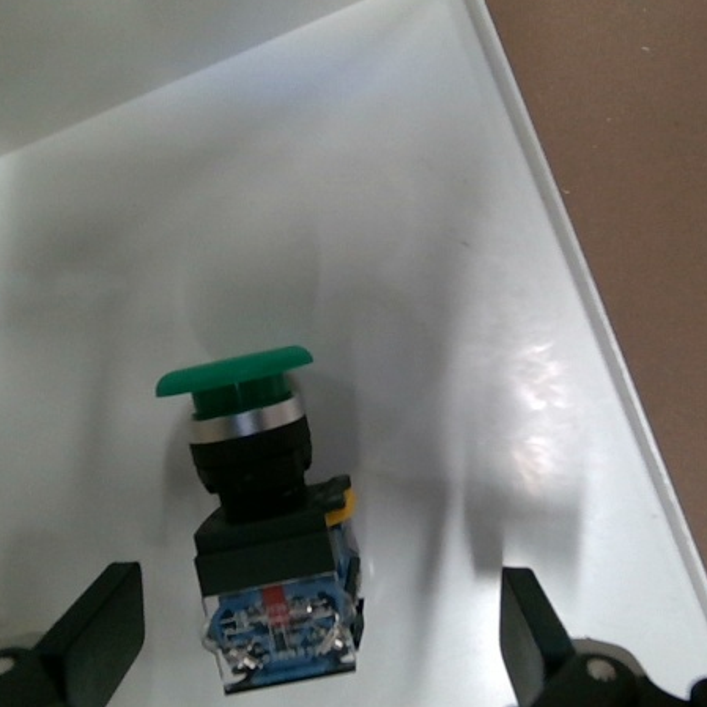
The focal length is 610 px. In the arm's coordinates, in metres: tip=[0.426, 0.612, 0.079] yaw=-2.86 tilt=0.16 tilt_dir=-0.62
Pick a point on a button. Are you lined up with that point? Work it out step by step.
Button: at (260, 507)
Going straight down, the gripper lands at: (327, 581)
Offset right in the image ≈ -0.013 m
Offset up in the image ≈ 0.024 m
Image right, in the arm's axes = (cos(yaw), sin(yaw)) = (cos(-2.86), sin(-2.86)) = (-0.961, -0.278)
Image up, in the arm's axes = (-sin(yaw), cos(yaw)) = (0.278, -0.961)
Move = offset right × image right + offset up × image up = -0.013 × (-0.961, -0.278) + 0.024 × (0.278, -0.961) = (0.019, -0.019) m
New position = tip + move = (0.426, 0.612) + (0.019, -0.019) = (0.445, 0.593) m
Length of the move = √(0.019² + (-0.019)²) = 0.027 m
Lined up (within 0.02 m)? 0.027 ≥ 0.02, so no
